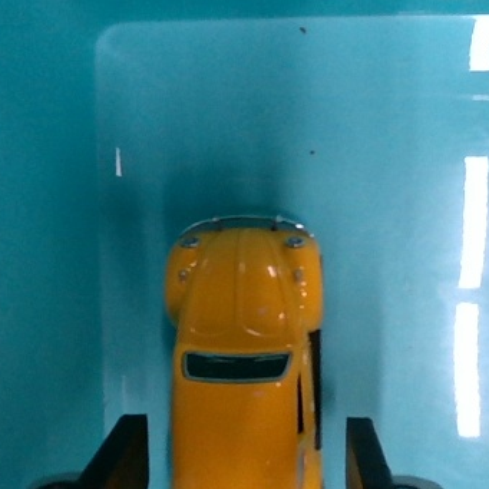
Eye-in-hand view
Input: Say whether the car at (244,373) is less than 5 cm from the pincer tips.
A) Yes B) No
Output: A) Yes
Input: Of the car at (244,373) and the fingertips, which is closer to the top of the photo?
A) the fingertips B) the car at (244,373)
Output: B) the car at (244,373)
